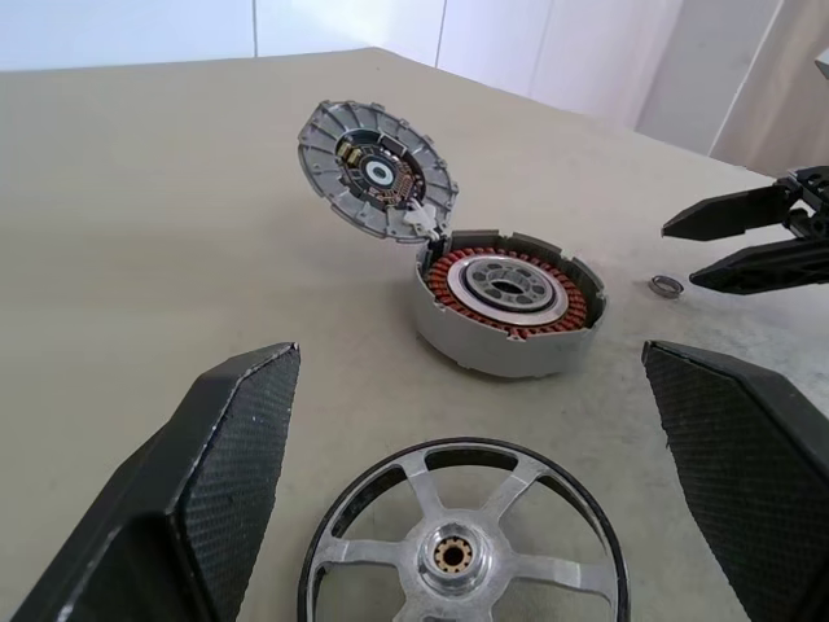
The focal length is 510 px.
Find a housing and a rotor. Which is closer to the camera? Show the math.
Housing: at (509, 299), depth ~ 24.0 cm
Rotor: at (464, 550), depth ~ 13.6 cm
Depths: 13.6 < 24.0
Closer to the camera: rotor
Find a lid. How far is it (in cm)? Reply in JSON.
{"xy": [374, 167], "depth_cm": 27.2}
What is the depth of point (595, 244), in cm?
35.2
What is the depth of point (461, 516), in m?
0.144
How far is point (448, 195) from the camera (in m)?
0.288
